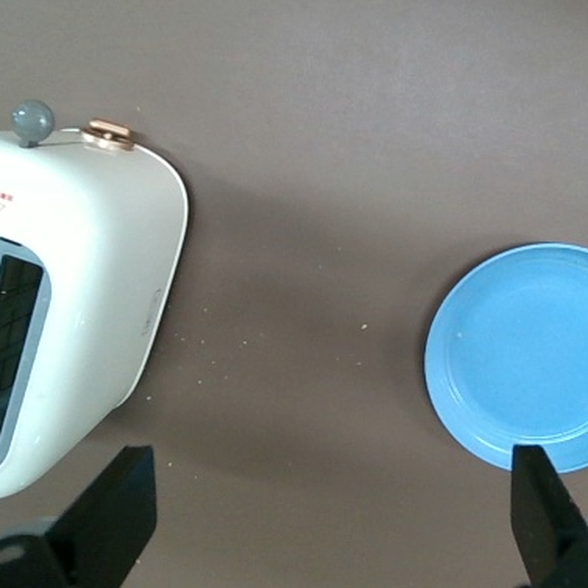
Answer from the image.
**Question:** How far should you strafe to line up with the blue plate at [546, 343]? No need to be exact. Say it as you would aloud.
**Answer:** One hundred fifty-seven millimetres right.

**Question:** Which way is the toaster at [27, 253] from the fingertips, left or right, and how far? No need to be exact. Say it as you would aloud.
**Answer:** One hundred eighty-eight millimetres left.

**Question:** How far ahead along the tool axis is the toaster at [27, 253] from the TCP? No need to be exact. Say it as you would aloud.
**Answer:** One hundred eighty-three millimetres.

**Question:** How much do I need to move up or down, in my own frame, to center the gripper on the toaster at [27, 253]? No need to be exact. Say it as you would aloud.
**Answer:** Thirty-three millimetres up.

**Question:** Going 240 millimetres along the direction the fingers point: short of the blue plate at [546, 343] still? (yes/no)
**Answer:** Yes.

